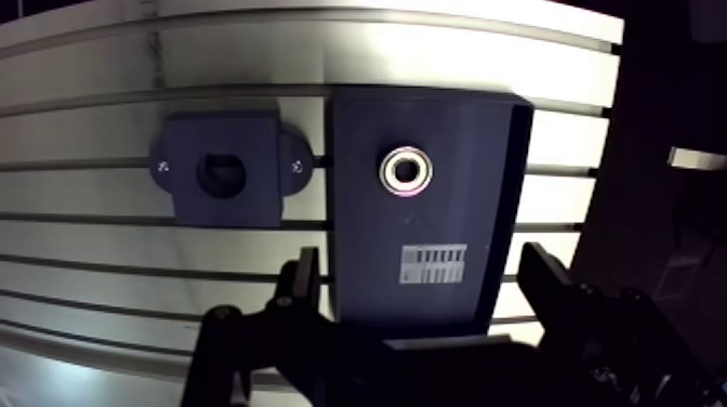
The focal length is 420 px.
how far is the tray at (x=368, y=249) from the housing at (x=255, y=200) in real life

9.2 centimetres

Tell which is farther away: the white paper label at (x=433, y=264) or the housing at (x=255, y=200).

The white paper label

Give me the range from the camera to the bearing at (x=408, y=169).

27.7 centimetres

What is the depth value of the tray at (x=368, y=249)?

30.8 centimetres

